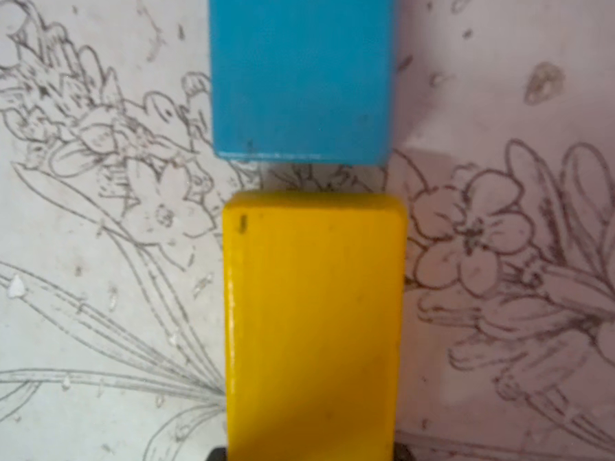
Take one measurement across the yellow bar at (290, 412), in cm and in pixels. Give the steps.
Real size ≈ 2.9 cm
Endpoints: (227, 412), (394, 412)
Size in the image = 394 - 227 = 167 px
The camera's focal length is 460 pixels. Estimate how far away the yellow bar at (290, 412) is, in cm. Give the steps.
Distance from the camera = focal length × real size / size in the image = 460 × 2.9 / 167 = 8.0 cm
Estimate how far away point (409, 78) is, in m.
0.08
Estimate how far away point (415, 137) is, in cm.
8.4
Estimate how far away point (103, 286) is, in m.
0.11
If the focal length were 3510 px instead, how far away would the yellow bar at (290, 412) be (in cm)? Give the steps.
Distance from the camera = focal length × real size / size in the image = 3510 × 2.9 / 167 = 61.0 cm
